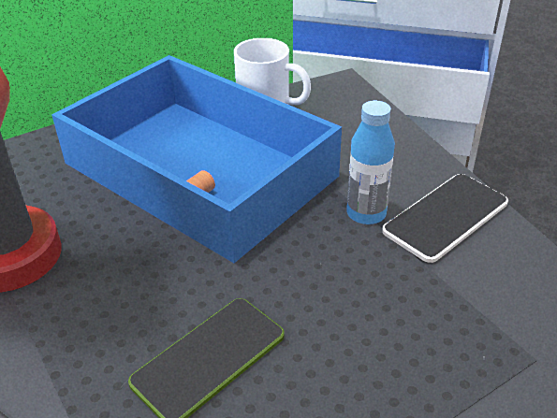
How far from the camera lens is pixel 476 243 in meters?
0.744

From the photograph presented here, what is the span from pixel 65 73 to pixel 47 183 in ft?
1.138

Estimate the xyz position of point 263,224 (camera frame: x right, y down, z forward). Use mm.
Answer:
(-17, 18, 740)

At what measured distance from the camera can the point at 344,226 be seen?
30.17 inches

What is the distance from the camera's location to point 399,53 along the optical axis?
5.960 feet

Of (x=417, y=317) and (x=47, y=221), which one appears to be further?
(x=47, y=221)

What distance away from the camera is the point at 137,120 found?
929 mm

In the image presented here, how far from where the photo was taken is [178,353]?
0.621 m

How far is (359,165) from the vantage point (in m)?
0.722

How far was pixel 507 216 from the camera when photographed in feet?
2.553

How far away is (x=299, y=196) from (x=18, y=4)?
57.4cm

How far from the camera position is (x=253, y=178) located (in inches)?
32.86

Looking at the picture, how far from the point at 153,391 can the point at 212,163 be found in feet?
1.152

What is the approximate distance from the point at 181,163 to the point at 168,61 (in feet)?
0.548

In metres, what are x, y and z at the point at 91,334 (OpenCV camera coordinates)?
(-0.185, 0.124, 0.651)

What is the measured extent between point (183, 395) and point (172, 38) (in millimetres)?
746

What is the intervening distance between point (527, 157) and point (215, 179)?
1812 mm

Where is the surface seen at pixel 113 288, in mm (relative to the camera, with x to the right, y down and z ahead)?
(-174, 84, 698)

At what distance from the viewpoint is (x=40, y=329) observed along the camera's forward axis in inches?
25.86
